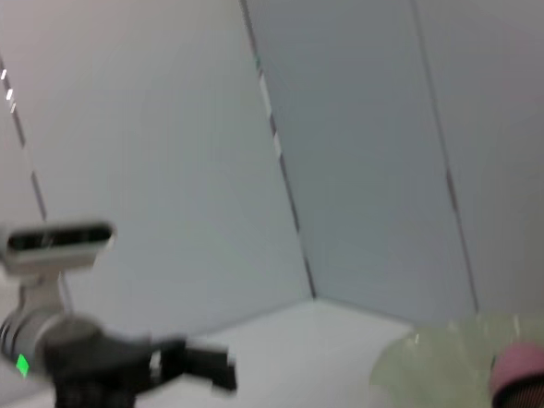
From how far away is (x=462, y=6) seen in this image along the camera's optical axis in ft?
1.863

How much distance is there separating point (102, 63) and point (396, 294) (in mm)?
564

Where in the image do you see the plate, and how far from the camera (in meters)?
(432, 373), 0.565 meters

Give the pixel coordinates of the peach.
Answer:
(525,366)

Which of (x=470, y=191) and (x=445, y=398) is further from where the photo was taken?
(x=470, y=191)

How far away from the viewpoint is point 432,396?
0.541 meters

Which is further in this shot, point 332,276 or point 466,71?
point 332,276

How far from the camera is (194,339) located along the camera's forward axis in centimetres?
93.4

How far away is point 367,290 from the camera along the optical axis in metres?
0.859

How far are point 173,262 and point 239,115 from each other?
0.899 feet

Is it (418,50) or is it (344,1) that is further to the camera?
(344,1)

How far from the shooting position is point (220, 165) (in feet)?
3.119

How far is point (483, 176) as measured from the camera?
1.965 feet

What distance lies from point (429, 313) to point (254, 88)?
0.480m

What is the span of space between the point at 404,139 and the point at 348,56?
14.4cm

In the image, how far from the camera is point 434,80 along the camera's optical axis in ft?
2.049

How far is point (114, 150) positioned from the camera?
88.2 cm

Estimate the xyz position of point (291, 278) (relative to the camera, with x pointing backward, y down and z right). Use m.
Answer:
(-1.007, 0.134, 0.035)

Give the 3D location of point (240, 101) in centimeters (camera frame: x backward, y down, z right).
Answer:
(-96.4, -17.7, -5.4)
